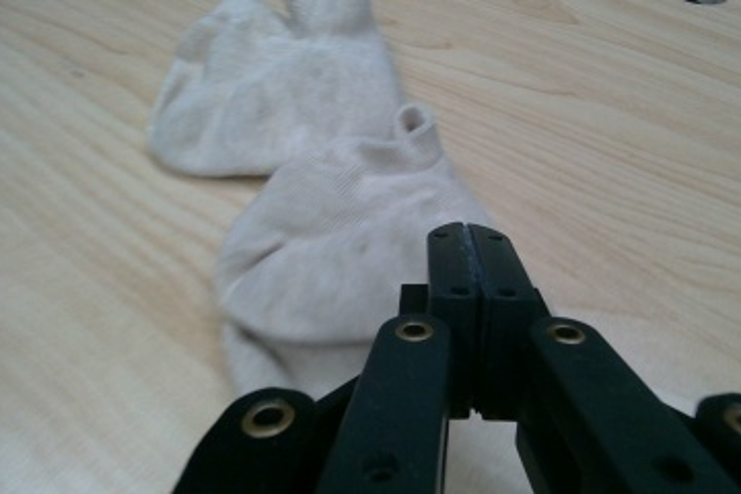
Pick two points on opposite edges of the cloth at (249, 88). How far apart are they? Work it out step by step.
Actual span ~ 9.0 cm
Edge pixels: (163, 88), (398, 88)
Apparent span = 398 - 163 = 235 px
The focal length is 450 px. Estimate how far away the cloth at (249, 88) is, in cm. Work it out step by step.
Depth = focal length * actual span / apparent span = 450 * 9.0 / 235 = 17.2 cm
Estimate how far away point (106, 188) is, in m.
0.160
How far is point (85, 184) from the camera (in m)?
0.160
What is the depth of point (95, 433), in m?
0.116
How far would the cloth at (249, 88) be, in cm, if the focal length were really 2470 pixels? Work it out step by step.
Depth = focal length * actual span / apparent span = 2470 * 9.0 / 235 = 94.6 cm
